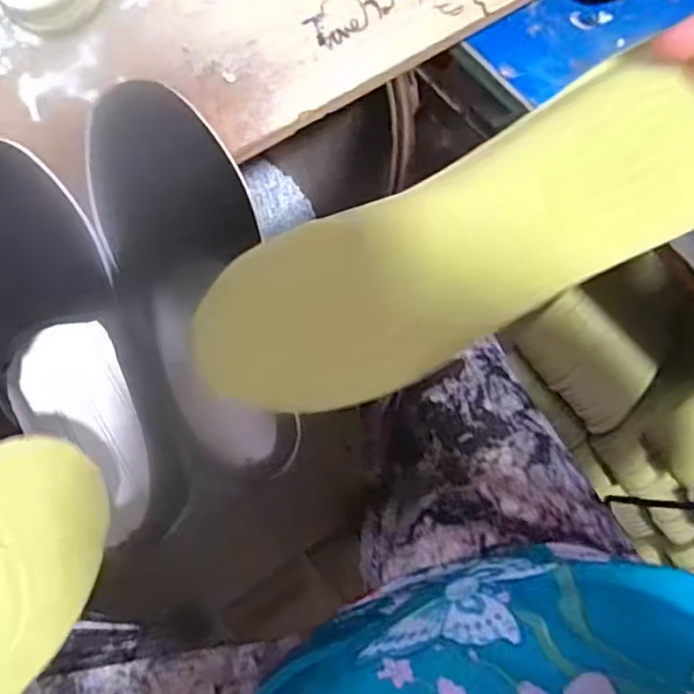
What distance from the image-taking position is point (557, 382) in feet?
2.662

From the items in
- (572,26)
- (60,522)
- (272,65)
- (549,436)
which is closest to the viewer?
(60,522)

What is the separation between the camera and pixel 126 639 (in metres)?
0.484

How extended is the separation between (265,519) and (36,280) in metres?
0.574

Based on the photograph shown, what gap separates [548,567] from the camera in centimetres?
29.0

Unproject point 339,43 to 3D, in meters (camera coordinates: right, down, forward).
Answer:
(-0.008, -0.231, 0.470)

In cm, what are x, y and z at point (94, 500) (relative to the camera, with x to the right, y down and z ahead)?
(-12.6, 7.5, 30.7)

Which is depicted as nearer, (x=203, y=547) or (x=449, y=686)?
(x=449, y=686)

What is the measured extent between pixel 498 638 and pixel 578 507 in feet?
0.754

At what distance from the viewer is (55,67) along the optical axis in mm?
419

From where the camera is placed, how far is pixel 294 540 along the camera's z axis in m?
0.874

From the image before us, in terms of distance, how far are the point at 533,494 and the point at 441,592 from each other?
0.639ft

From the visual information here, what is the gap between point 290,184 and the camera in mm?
911

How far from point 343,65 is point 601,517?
0.369 meters

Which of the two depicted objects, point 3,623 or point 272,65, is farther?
point 272,65

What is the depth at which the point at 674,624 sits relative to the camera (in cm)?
27.2

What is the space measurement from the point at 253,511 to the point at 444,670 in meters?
0.650

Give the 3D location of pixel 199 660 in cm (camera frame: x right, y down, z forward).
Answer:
(-11.0, 22.2, 46.6)

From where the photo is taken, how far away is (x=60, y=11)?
417 mm

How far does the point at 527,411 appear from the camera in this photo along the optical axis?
511 mm

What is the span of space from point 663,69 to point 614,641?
0.199 m

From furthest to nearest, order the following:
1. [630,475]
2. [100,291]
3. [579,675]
1. [630,475]
2. [100,291]
3. [579,675]
